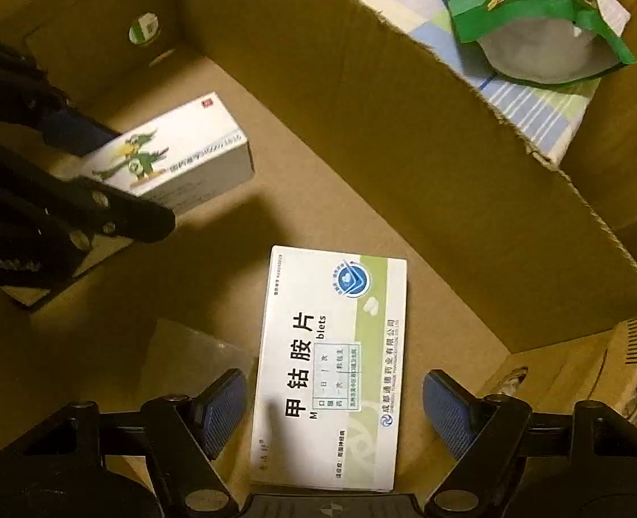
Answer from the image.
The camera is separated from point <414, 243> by 0.240 metres.
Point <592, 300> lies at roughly 0.144 metres from the camera.
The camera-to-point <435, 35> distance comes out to 0.306 metres.
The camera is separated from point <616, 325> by 0.128 metres.
